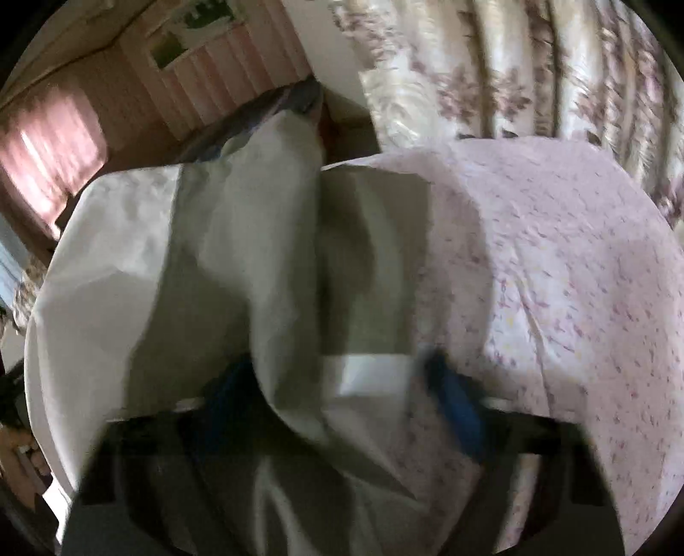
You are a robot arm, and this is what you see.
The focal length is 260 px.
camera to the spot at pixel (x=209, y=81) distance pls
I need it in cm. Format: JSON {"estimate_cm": 210.7}
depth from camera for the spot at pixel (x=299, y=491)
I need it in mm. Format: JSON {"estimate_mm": 86}
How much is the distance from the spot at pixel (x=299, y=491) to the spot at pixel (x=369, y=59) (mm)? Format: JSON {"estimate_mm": 387}
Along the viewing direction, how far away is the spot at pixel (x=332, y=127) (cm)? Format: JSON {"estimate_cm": 201.0}
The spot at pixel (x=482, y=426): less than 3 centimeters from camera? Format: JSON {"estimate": false}
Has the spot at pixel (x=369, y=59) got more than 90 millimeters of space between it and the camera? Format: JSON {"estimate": true}
